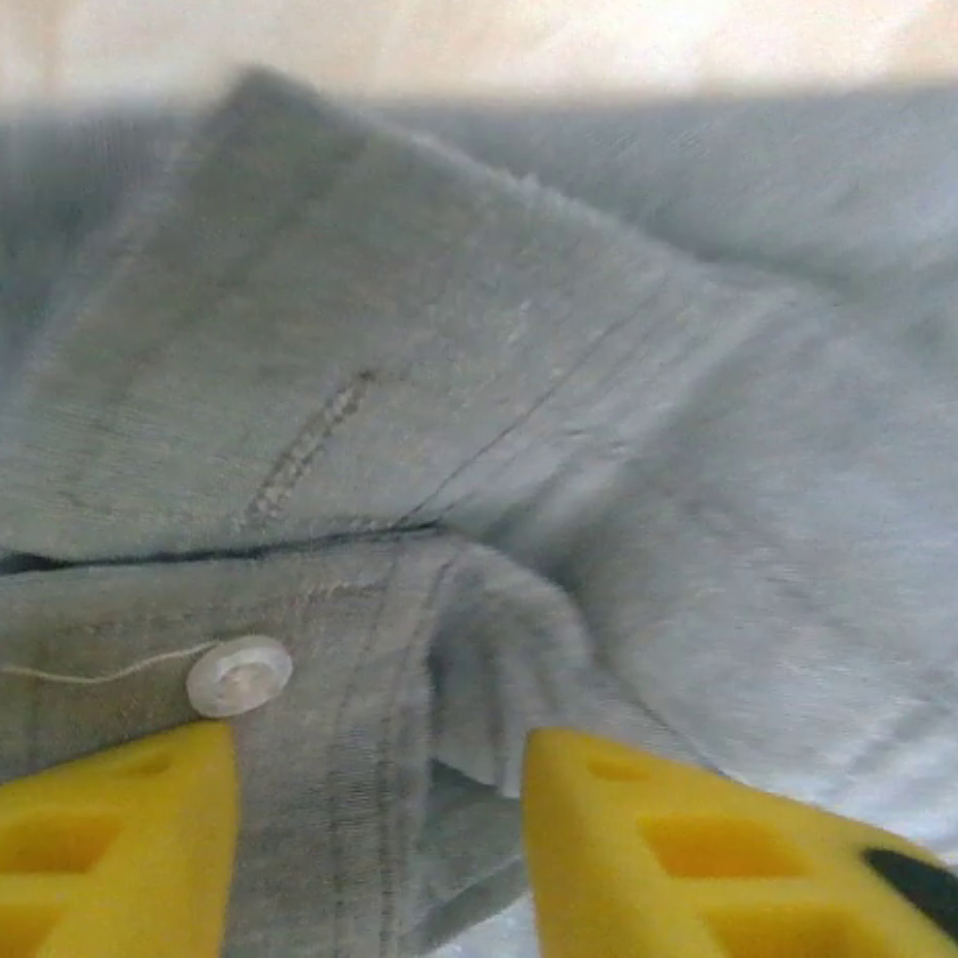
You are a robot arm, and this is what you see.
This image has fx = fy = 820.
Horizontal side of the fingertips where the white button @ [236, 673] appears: left
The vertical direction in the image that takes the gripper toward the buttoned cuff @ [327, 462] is up.
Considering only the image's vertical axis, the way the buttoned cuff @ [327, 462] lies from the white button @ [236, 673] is up.
